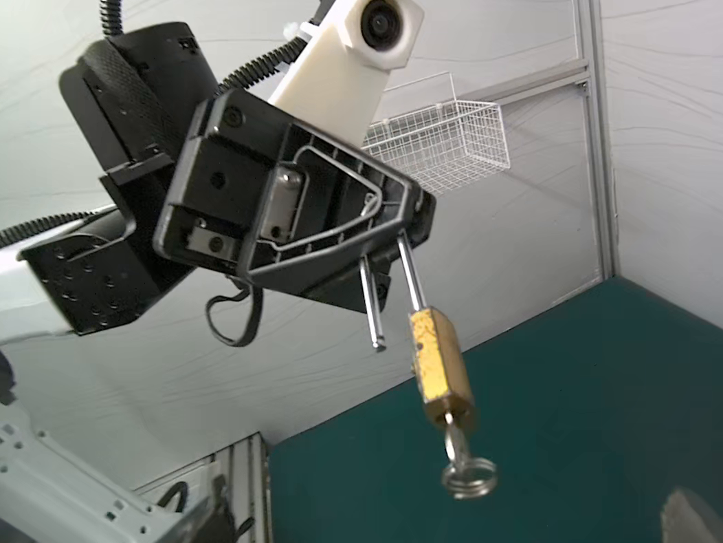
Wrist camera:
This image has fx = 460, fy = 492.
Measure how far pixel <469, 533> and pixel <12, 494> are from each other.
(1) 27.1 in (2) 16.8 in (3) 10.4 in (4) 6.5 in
(2) 16.8 in
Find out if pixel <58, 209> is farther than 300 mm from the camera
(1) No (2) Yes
(2) Yes
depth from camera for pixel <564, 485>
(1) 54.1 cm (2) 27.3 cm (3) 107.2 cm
(1) 54.1 cm
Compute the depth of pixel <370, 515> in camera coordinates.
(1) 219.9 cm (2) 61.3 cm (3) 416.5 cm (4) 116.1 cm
(2) 61.3 cm
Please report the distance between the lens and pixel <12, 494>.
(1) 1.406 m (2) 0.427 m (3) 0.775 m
(2) 0.427 m
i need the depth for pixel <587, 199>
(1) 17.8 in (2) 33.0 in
(2) 33.0 in
